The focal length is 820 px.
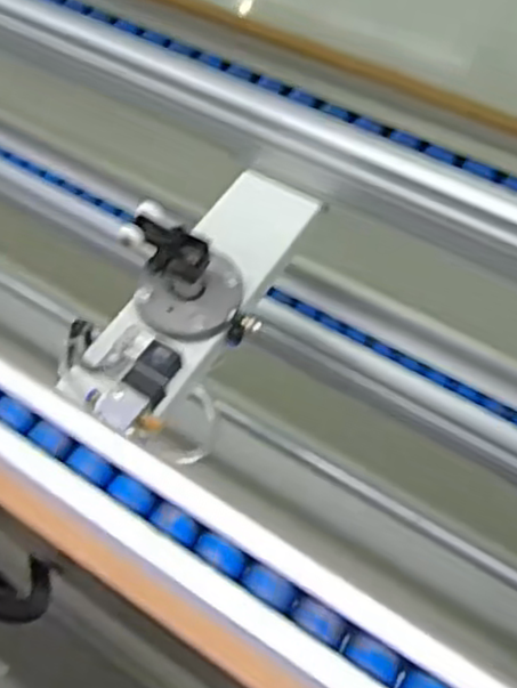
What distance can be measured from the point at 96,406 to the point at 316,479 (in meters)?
0.45

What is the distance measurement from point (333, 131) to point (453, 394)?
40.2cm

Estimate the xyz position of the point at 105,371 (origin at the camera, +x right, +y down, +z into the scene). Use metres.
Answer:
(-0.139, 0.023, 0.746)

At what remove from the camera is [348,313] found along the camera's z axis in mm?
1140

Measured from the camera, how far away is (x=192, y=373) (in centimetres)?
76.0

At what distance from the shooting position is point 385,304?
3.756 feet

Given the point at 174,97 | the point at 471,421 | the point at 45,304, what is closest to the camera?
the point at 174,97

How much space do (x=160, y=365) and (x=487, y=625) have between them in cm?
58.5

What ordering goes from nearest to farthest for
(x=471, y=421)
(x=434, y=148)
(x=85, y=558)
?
(x=85, y=558) < (x=434, y=148) < (x=471, y=421)

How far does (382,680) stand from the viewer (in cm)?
53.8

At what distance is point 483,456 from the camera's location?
104.8cm

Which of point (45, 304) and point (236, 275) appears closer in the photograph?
point (236, 275)

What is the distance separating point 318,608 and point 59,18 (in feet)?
2.39

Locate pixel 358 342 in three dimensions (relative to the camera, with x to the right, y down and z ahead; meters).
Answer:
(0.127, -0.004, 1.059)

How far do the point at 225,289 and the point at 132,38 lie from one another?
33.3cm

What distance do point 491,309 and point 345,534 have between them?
0.35 meters

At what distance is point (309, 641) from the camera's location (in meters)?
0.55

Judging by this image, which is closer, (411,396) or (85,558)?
(85,558)

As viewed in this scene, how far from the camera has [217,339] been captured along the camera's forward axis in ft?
2.53

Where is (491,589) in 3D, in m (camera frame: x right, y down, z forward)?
(0.277, 0.288, 1.040)

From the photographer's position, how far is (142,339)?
0.74 metres

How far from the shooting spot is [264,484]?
43.42 inches

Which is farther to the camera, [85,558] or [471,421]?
[471,421]
